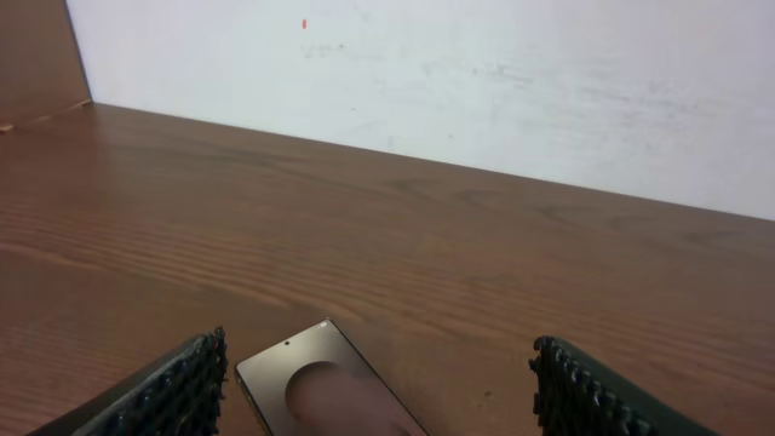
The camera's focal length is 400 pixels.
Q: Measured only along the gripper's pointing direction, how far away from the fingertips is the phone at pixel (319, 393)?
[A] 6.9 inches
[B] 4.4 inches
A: [B]
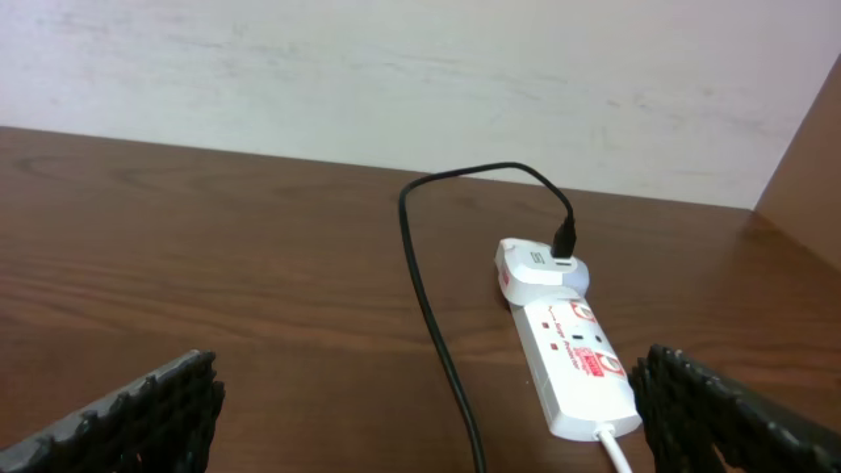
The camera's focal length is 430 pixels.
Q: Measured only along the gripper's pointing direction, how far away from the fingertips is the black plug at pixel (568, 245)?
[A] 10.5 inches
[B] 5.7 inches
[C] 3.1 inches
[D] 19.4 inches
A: [A]
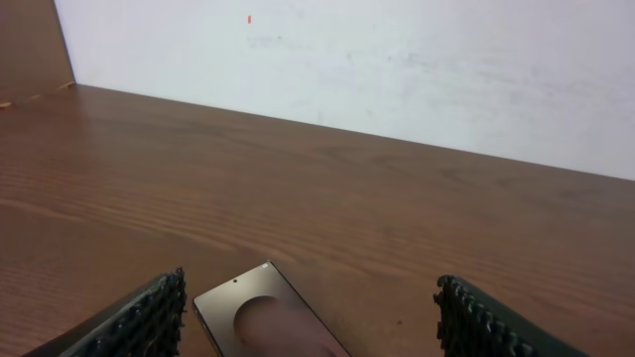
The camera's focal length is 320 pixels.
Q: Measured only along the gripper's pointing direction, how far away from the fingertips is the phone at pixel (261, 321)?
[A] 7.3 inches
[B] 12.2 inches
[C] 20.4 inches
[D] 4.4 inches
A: [D]
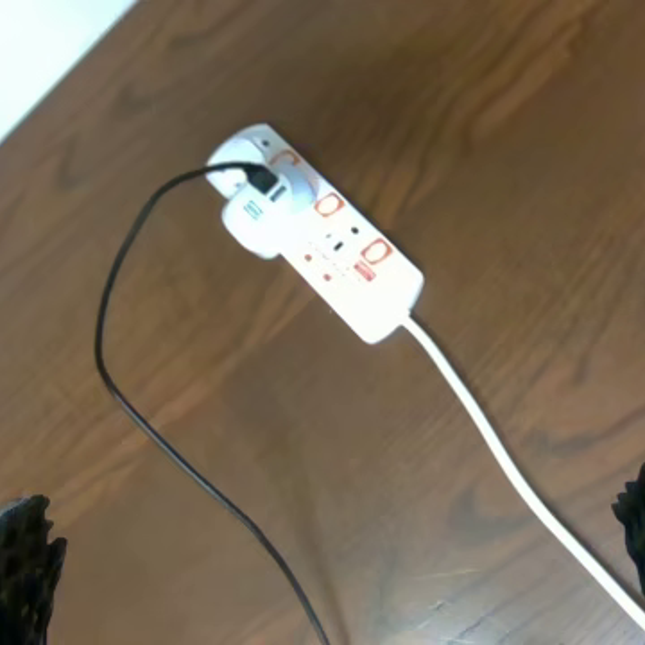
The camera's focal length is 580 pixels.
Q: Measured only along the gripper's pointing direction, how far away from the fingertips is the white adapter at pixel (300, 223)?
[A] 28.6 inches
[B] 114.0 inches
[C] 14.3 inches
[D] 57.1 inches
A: [C]
